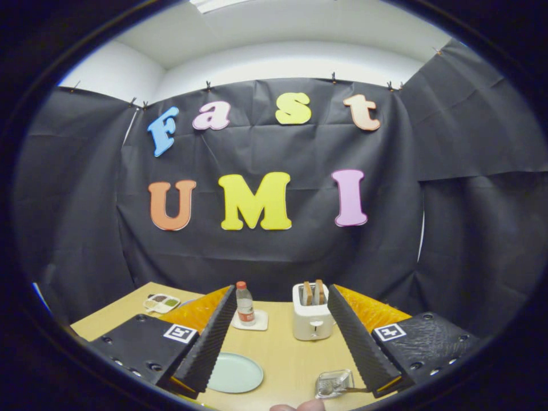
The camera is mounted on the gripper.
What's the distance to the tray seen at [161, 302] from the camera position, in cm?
I'd say 60.8 centimetres.
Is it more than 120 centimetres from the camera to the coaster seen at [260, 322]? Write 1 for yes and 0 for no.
0
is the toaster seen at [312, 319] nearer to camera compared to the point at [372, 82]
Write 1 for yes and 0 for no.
1
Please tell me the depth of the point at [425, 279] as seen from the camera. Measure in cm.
The depth is 59.5 centimetres.
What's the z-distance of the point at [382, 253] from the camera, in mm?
Depth: 785 millimetres.
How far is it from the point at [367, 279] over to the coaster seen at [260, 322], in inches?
24.2 inches
